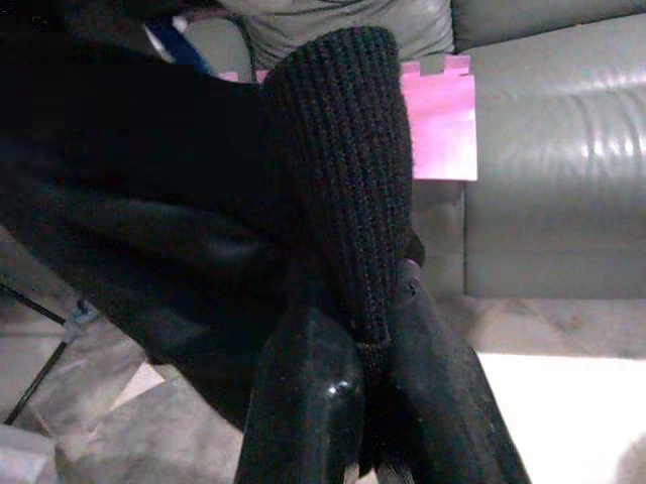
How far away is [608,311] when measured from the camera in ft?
2.666

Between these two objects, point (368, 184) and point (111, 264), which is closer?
point (368, 184)

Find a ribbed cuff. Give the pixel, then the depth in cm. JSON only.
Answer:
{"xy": [348, 191], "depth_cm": 6.0}

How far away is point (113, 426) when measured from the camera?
37.36 inches

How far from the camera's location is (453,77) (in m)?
0.771

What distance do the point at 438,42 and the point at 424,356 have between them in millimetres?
1000

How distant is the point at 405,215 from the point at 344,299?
0.65 inches

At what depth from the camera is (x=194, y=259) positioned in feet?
0.395

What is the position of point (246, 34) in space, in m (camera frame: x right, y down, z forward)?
(-0.201, -0.545, 1.061)

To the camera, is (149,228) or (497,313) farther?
(497,313)

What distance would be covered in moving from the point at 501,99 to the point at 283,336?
0.713m

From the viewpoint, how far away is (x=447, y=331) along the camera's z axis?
0.065 m

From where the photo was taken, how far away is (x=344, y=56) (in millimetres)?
59

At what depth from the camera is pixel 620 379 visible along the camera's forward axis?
0.726 metres

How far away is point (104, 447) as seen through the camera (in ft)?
3.003

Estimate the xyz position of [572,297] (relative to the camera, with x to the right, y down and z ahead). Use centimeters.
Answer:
(47.7, 10.6, 77.4)

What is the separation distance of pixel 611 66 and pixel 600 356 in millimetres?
516

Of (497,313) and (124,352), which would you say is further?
(124,352)
